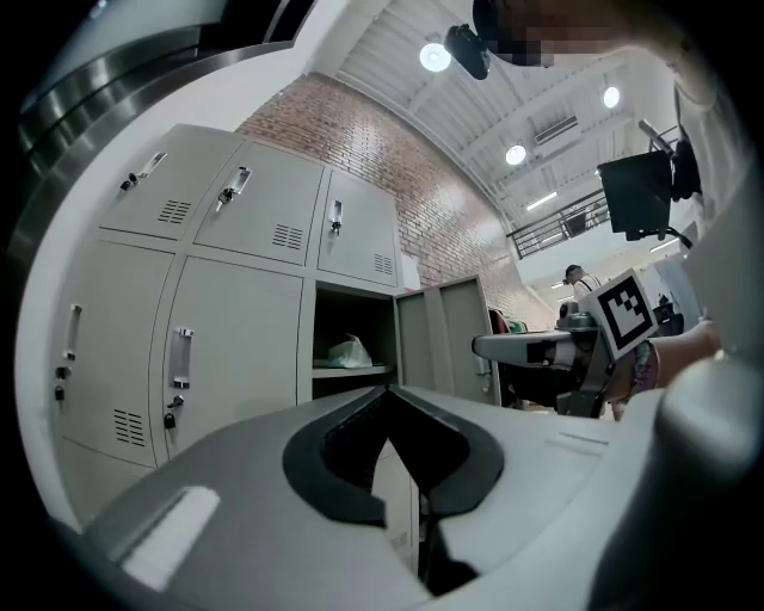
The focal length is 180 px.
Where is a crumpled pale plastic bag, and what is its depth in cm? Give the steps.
Position in the image: (350, 351)
Edges: (328, 351), (367, 351)
Size in the image = 367 - 328 = 39 px
Physical size ≈ 11.3 cm
Depth = focal length · physical size / size in the image = 180 · 11.3 / 39 = 52.2 cm
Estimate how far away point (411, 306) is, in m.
0.527
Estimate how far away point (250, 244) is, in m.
0.335
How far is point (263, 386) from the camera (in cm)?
28.6
